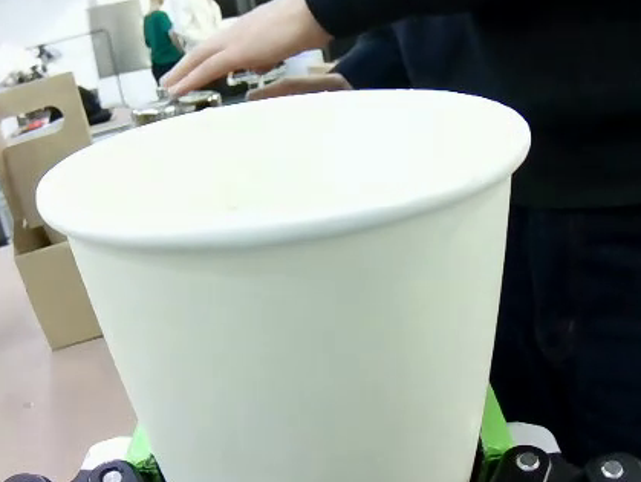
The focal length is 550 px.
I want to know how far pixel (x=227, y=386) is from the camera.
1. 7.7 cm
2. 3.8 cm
1

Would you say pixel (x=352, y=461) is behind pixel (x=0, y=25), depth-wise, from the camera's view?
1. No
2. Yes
1

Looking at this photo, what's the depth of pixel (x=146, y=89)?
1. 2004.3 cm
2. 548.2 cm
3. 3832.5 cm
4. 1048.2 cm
2

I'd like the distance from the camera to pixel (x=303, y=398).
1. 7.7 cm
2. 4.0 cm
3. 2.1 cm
1

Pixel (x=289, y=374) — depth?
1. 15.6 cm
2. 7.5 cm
2

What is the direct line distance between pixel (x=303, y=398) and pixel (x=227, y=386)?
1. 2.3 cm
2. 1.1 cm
2

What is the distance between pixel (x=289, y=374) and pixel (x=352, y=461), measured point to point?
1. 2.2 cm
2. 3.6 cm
1

